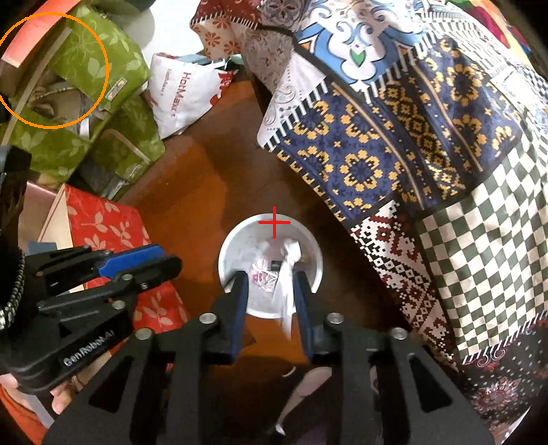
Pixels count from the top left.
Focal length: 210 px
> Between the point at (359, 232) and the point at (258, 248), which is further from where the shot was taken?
point at (258, 248)
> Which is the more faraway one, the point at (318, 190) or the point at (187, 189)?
point at (187, 189)
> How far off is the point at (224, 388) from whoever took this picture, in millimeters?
515
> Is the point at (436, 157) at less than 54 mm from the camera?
Nope
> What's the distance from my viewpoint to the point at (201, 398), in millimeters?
42
